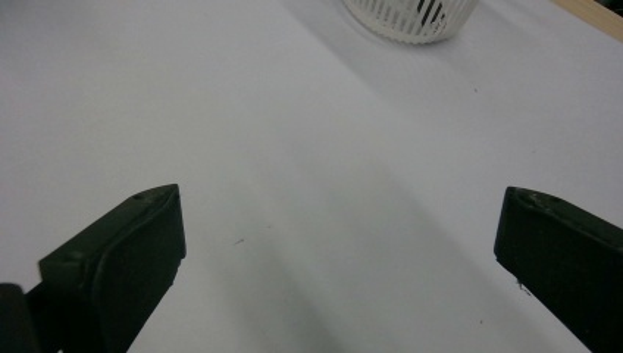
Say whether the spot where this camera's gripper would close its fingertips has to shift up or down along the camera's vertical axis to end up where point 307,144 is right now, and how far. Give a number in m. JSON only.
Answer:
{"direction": "up", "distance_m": 0.028}

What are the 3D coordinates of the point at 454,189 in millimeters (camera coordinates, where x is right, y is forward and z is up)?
(95, 211, -9)

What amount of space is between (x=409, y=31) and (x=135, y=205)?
254 mm

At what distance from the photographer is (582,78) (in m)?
0.27

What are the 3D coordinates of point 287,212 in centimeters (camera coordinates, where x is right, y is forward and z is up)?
(-1.4, 19.4, -2.2)

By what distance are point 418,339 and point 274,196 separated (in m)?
0.11

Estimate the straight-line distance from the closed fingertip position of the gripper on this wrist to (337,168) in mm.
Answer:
100

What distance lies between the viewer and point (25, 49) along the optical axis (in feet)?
0.78

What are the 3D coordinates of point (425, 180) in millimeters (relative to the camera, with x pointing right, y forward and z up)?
(76, 213, -3)

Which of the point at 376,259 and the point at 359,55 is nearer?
the point at 376,259

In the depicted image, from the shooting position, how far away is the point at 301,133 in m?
0.22

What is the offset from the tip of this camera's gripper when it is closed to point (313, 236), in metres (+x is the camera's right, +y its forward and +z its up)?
(-0.007, 0.076, -0.029)

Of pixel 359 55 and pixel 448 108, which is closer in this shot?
pixel 448 108

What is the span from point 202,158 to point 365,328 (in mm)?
141

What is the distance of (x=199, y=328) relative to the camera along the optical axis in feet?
0.53

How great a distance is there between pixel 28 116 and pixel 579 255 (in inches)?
11.42

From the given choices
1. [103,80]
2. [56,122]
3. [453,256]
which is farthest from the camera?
[103,80]

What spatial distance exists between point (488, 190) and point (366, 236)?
9.2 cm

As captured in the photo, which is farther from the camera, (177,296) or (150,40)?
(150,40)

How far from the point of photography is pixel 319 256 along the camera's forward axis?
0.601 ft

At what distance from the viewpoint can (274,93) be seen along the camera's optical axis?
0.780ft

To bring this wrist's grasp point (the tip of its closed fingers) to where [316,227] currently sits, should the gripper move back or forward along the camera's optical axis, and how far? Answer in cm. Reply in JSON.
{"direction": "forward", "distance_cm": 7.9}

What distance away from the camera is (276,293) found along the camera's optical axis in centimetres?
17.2

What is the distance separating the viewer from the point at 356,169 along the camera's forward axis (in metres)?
0.21

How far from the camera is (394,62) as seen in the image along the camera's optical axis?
0.862ft

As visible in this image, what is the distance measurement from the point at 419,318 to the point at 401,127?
0.13 metres

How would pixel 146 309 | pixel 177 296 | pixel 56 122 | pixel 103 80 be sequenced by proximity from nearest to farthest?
pixel 146 309 < pixel 177 296 < pixel 56 122 < pixel 103 80
